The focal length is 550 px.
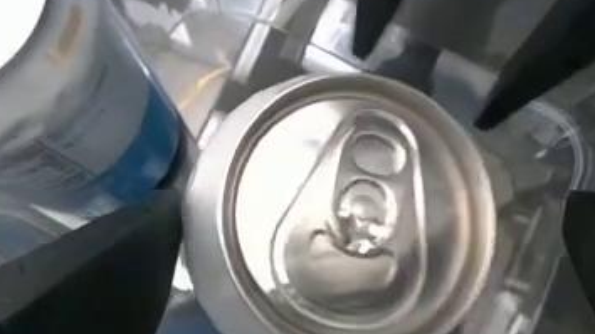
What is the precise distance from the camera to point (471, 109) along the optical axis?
0.24 meters

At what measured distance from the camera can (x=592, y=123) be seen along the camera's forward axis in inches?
9.37

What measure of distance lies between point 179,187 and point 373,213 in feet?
0.47

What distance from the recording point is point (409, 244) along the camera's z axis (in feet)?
0.34

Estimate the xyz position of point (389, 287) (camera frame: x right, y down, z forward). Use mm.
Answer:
(17, 22, 101)

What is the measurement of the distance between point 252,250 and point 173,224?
0.02 m

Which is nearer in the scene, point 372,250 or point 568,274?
point 372,250

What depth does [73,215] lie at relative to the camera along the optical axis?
220 millimetres

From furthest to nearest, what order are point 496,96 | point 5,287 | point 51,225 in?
point 51,225 → point 496,96 → point 5,287

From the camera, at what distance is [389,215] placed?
102 millimetres

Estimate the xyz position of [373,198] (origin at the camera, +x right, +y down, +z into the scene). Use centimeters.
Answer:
(1.4, 0.6, 10.3)

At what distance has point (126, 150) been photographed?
16.6 centimetres

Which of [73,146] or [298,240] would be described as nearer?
[298,240]

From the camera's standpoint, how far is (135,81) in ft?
0.51

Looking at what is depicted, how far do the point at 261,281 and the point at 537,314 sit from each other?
16.4 cm

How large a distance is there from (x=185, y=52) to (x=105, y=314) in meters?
0.18

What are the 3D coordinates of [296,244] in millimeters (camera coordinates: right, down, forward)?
(0, 14, 100)

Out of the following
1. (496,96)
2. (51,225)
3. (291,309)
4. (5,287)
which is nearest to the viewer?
(5,287)

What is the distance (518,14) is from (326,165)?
0.579 ft

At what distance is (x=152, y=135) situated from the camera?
182 mm

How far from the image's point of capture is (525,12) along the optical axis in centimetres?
23.4

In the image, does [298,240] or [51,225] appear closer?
[298,240]
